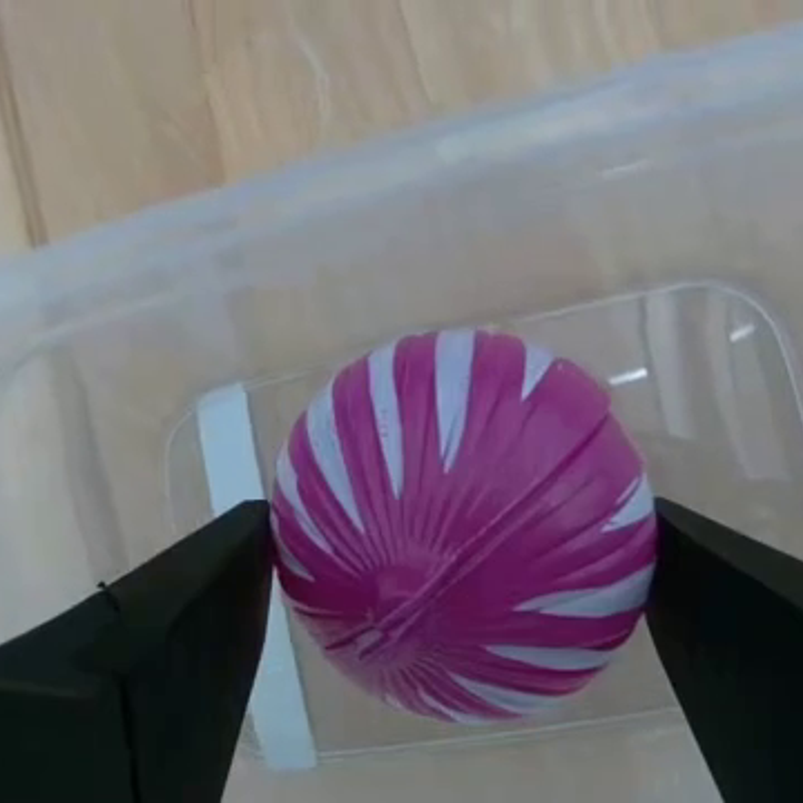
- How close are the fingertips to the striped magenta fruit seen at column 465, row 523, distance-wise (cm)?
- 2.3 cm
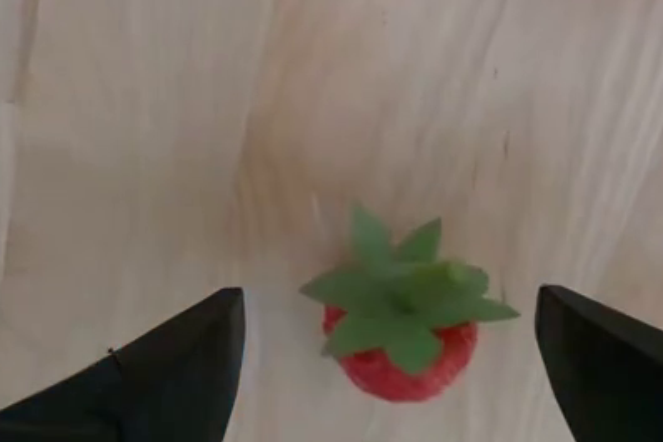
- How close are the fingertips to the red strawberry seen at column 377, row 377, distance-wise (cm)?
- 1.8 cm
